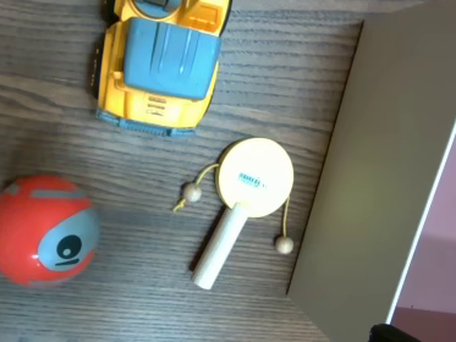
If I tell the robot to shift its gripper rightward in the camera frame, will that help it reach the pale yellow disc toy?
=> yes
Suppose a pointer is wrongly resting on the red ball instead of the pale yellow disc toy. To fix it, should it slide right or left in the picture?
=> right
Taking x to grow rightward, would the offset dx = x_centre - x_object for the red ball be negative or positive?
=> positive
